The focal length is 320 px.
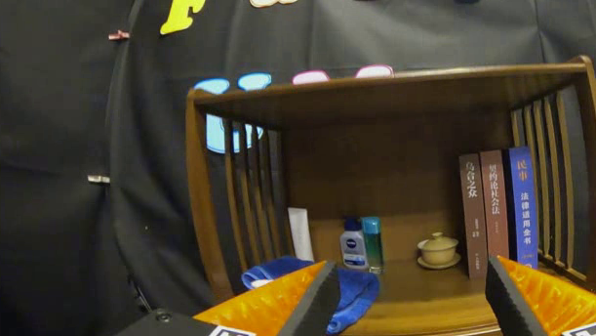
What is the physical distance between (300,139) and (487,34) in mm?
921

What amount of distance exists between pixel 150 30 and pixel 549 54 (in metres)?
1.81

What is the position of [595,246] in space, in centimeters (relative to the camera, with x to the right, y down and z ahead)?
(36.7, 14.1, 27.2)

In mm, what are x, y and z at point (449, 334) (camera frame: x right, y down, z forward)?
(171, 263, 339)

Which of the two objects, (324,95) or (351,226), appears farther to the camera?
(351,226)

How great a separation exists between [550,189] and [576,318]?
1.720 ft

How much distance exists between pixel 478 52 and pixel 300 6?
77.3 cm

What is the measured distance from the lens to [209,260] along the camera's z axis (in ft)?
1.41

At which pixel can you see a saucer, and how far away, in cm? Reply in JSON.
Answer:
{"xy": [451, 263], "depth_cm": 56.2}

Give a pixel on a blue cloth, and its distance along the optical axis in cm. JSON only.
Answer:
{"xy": [353, 288], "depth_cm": 46.2}

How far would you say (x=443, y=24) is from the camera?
104.2cm

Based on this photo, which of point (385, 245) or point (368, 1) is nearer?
point (385, 245)

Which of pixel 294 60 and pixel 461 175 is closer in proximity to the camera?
pixel 461 175

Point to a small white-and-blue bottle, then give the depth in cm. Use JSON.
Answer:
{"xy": [353, 246], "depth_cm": 66.0}

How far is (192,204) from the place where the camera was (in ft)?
1.41

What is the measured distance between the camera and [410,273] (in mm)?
584

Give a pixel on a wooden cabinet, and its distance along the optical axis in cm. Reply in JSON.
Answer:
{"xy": [407, 313], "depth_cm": 43.0}

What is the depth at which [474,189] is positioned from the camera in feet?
1.58

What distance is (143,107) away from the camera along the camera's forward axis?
124.0 centimetres

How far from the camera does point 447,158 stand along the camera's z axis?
0.64 meters

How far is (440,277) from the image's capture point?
53.5 cm
